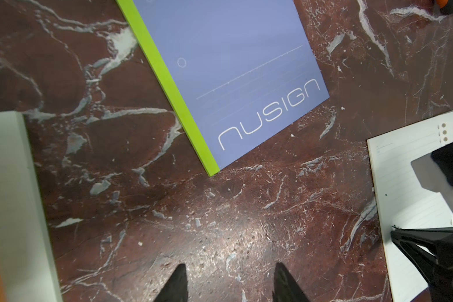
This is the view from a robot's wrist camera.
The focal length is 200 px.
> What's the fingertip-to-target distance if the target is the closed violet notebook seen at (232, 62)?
14.9 cm.
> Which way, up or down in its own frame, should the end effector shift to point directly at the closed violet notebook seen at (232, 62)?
Up.
